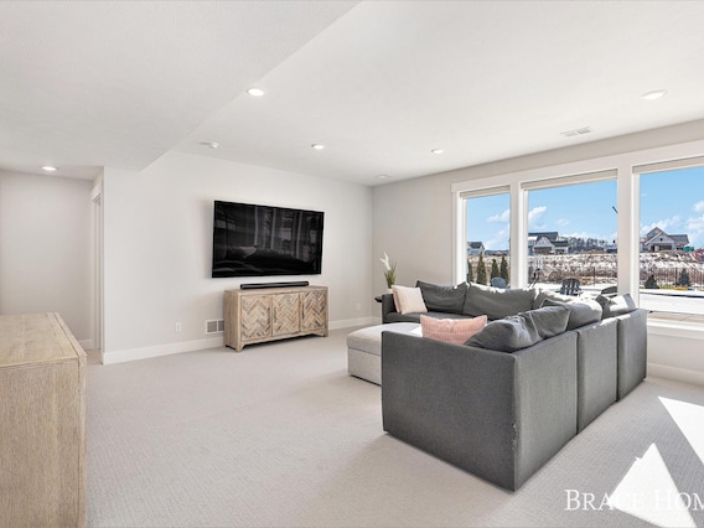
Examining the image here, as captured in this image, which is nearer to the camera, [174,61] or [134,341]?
[174,61]

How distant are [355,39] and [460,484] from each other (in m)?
2.56

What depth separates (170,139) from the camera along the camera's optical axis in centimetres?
338

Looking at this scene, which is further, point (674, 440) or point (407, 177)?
point (407, 177)

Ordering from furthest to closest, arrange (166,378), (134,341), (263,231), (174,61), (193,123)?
(263,231) → (134,341) → (166,378) → (193,123) → (174,61)

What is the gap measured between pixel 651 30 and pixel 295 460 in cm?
320

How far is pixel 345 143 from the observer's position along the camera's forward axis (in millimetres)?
4448

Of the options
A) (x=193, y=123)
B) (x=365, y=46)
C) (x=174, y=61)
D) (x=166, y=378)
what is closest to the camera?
(x=174, y=61)

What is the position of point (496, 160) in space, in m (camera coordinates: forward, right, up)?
(5.23, 1.92, 1.38)

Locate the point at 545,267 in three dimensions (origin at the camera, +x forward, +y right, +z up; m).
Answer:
(4.97, 2.46, -0.04)

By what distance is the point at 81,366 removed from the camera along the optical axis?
176 centimetres

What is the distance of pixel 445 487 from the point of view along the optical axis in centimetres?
206

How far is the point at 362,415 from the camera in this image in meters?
3.00

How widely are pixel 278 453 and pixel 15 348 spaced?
58.0 inches

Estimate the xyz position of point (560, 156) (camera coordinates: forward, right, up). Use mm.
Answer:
(4652, 2479, 1271)

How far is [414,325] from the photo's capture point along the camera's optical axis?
14.2 feet

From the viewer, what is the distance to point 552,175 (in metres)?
4.72

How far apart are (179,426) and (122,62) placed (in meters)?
2.33

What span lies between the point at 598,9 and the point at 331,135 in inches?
103

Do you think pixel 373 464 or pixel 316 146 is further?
pixel 316 146

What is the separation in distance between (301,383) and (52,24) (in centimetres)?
308

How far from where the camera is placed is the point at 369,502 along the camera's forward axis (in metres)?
1.95

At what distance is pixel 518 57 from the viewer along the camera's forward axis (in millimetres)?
2510
